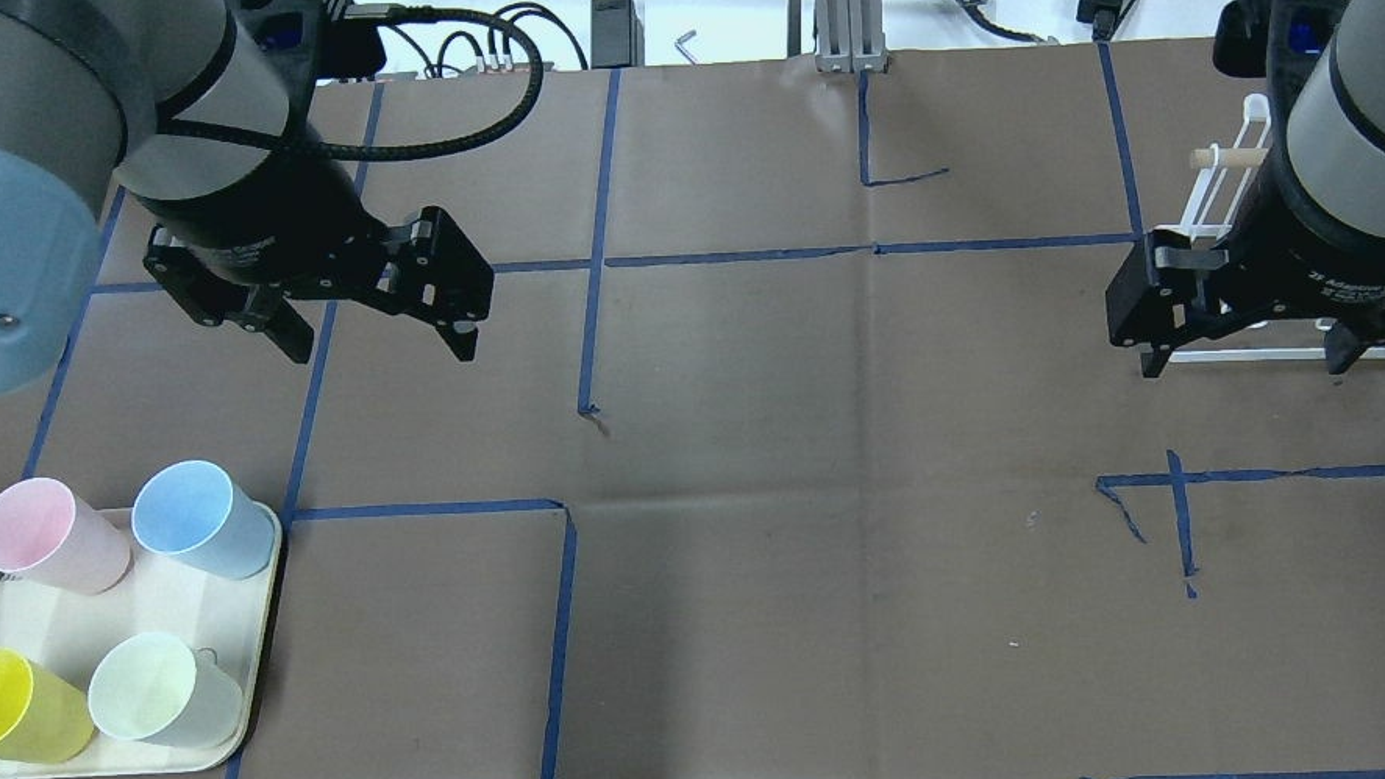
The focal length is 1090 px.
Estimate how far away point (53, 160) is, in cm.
30.6
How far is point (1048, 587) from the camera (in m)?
0.84
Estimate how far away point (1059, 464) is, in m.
0.89
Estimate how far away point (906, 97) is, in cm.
104.9
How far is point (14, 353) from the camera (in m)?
0.30
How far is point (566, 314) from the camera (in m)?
0.97
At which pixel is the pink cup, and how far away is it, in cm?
(32, 530), 86.5 cm
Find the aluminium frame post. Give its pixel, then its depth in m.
(851, 38), 1.032 m
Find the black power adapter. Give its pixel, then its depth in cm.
(617, 35), 120.3 cm
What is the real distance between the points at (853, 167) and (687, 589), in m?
0.44
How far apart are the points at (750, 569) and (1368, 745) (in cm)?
47.2
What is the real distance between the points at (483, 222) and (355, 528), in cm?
31.7
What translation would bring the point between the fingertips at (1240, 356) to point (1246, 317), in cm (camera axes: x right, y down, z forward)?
-2.6, -0.6, -8.0
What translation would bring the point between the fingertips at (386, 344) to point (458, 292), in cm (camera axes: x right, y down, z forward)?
6.5, -1.4, -7.2
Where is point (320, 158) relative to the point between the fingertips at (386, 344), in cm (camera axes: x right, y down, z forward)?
2.9, -5.8, -13.5
